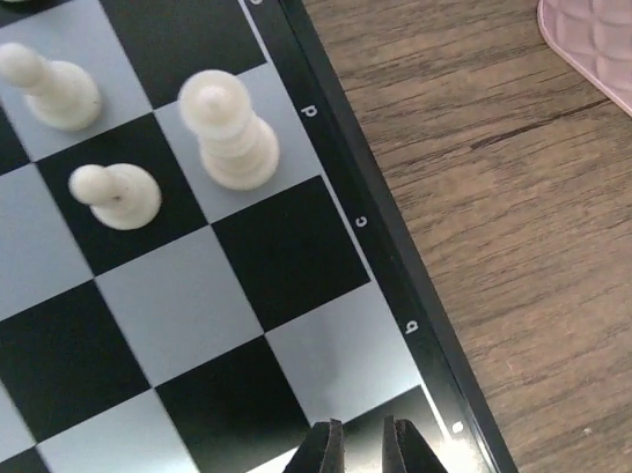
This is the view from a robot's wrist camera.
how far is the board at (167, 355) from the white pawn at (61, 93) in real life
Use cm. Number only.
7

